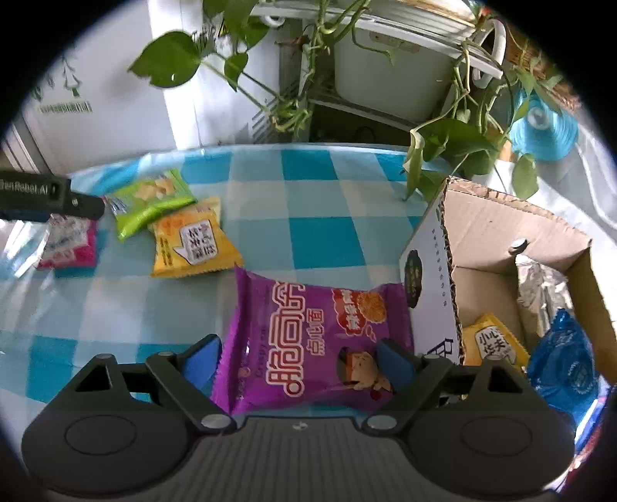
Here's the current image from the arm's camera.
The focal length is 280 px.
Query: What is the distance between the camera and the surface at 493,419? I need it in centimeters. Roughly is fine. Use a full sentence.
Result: The camera is separated from the surface at 493,419 by 5 centimeters.
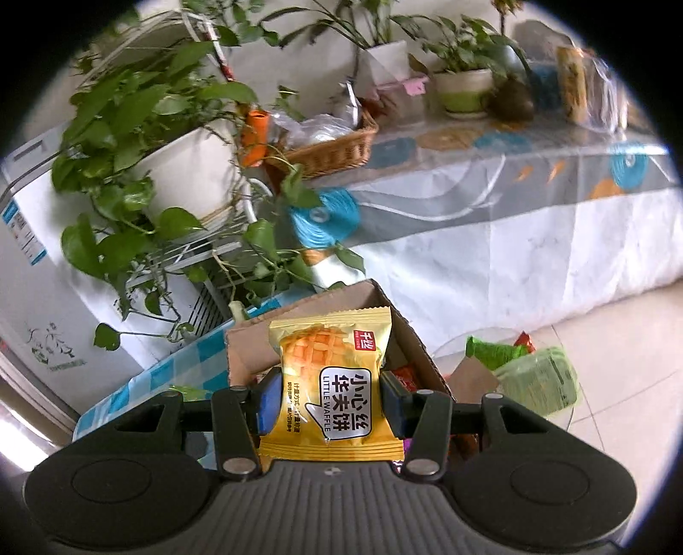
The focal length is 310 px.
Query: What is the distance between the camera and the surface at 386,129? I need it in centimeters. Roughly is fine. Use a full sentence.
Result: The camera is separated from the surface at 386,129 by 61 centimeters.
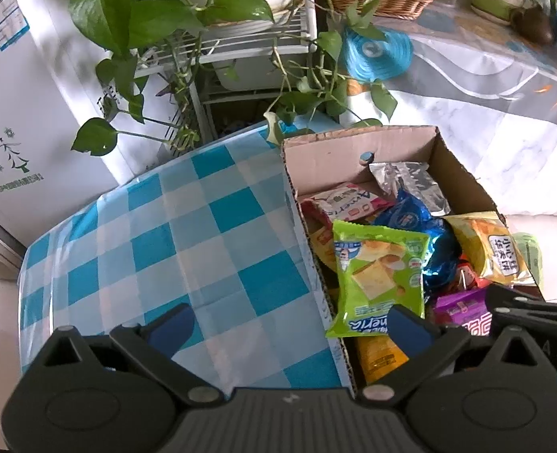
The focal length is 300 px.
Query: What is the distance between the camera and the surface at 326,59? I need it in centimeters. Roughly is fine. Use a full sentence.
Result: The camera is separated from the surface at 326,59 by 35 centimeters.
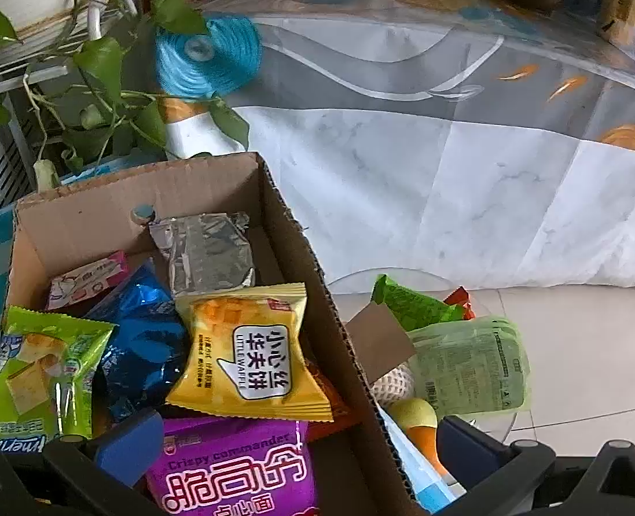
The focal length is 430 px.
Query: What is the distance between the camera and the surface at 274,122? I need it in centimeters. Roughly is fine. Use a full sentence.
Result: The camera is separated from the surface at 274,122 by 43 centimeters.
